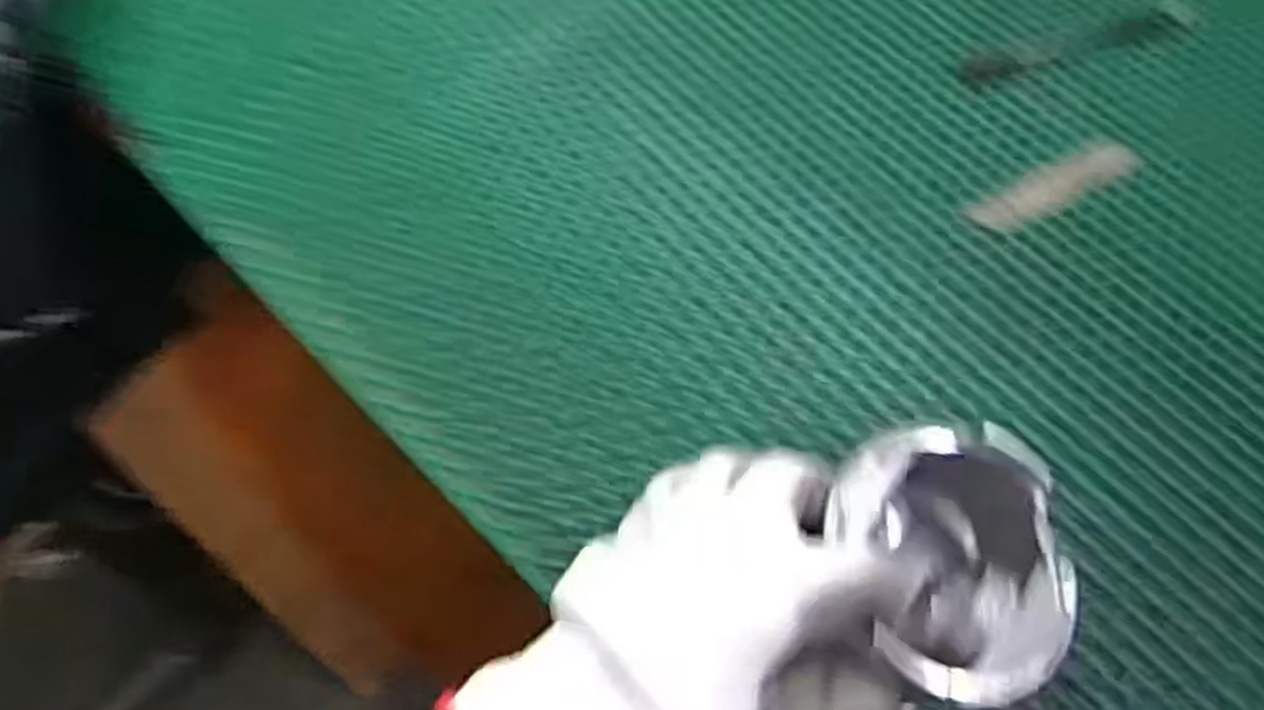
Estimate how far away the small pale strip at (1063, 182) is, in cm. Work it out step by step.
Opposite edges: (975, 226), (1131, 150)
Actual span ≈ 9.3 cm
Span in the image = sqrt((1131 - 975)^2 + (226 - 150)^2) = 174 px
Focal length ≈ 960 px
Distance = focal length * actual span / span in the image = 960 * 9.3 / 174 = 51.3 cm
